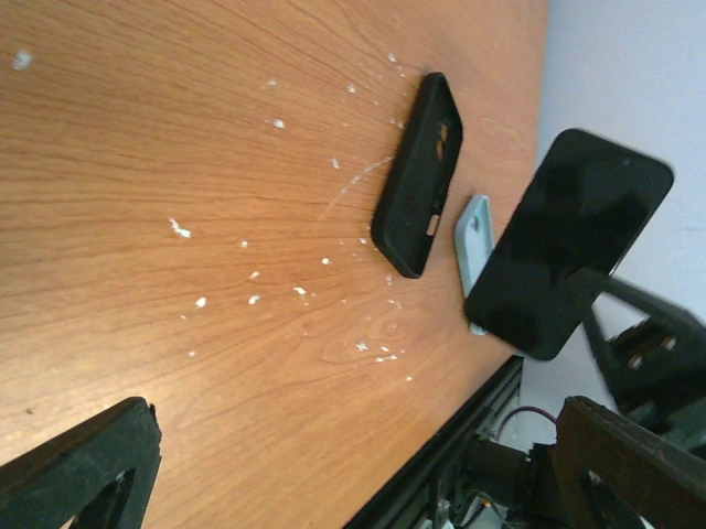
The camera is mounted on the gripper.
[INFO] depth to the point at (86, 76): 13.2cm
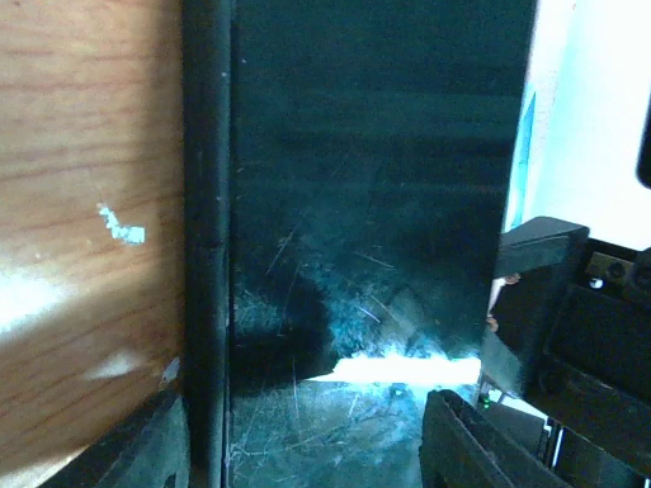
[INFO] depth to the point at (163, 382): 9.1cm
